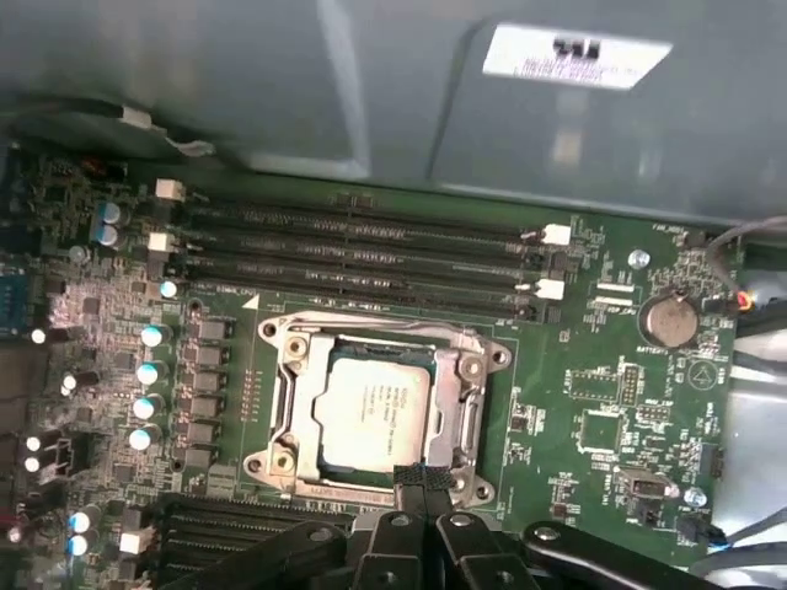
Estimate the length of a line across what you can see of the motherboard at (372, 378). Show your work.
Physical size ≈ 28.7 cm
Edges: (40, 369), (728, 388)
Apparent size = √((728 - 40)² + (388 - 369)²) = 688 px
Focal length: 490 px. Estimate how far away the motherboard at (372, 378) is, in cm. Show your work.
Distance from the camera = focal length × physical size / apparent size = 490 × 28.7 / 688 = 20.4 cm
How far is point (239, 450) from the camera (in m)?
0.201
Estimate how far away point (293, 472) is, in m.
0.195
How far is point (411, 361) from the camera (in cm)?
19.7
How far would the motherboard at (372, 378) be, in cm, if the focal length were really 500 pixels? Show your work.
Distance from the camera = focal length × physical size / apparent size = 500 × 28.7 / 688 = 20.9 cm
